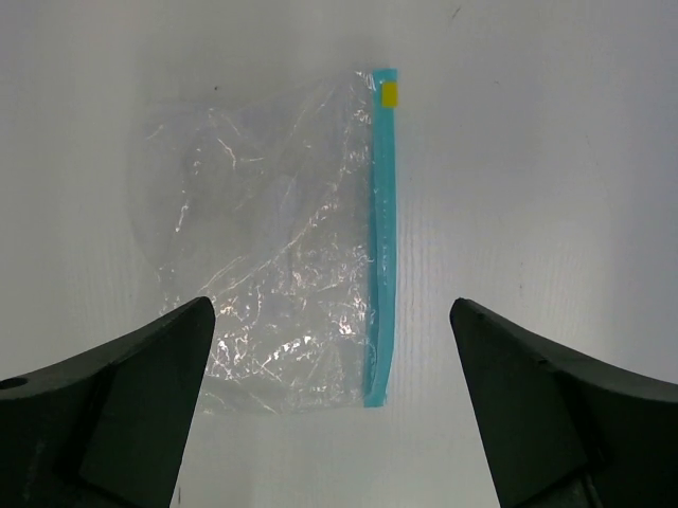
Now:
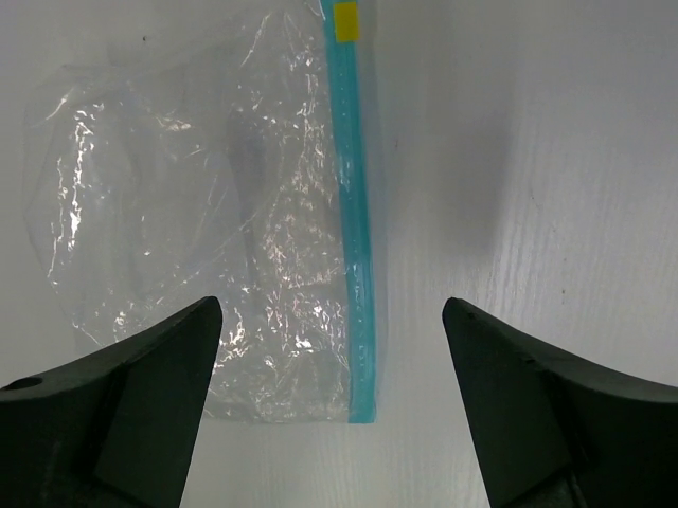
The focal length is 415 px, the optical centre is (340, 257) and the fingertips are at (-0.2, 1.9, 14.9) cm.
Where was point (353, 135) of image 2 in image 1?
[389, 172]
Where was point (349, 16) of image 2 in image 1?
[392, 91]
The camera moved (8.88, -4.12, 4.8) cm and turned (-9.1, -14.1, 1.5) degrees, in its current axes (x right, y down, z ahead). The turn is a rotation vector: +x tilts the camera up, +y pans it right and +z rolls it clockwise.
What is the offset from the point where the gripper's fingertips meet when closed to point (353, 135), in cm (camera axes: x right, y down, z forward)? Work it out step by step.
In image 1: (389, 172)
Lens distortion: small
With the camera's turn undone = (389, 172) rotated by (9.1, 14.1, -1.5) degrees = (500, 89)
Shift in x = 500 - 353 = 147 px
Pixels from centre = 500 - 340 = 160 px
Depth = (focal length · move right - pixels from centre · move ahead) / shift = (415 · 8.88 - 160 · 4.8) / 147 = (3685.2 - 768) / 147 = 2917.2 / 147 = 19.8 cm
Right of the camera = (x - centre x) · depth / focal length = (353 - 340) · 19.8 / 415 = 0.6 cm
Down from the camera = (y - centre y) · depth / focal length = (135 - 257) · 19.8 / 415 = -5.8 cm
From the fingertips = (right, down, depth) - fingertips = (0.6, -5.8, 19.8) - (-0.2, 1.9, 14.9) = (0.8, -7.7, 4.9) cm
Between the fingers? no
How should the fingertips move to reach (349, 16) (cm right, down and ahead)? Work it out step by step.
In image 1: (392, 91)
Lens distortion: small
With the camera's turn undone = (392, 91) rotated by (9.1, 14.1, -1.5) degrees = (505, -9)
Shift in x = 505 - 349 = 156 px
Pixels from centre = 505 - 340 = 165 px
Depth = (focal length · move right - pixels from centre · move ahead) / shift = (415 · 8.88 - 165 · 4.8) / 156 = (3685.2 - 792) / 156 = 2893.2 / 156 = 18.5 cm
Right of the camera ≈ 0.4 cm
Down from the camera ≈ -10.9 cm
From the fingertips = (right, down, depth) - fingertips = (0.4, -10.9, 18.5) - (-0.2, 1.9, 14.9) = (0.6, -12.8, 3.6) cm
Between the fingers? no
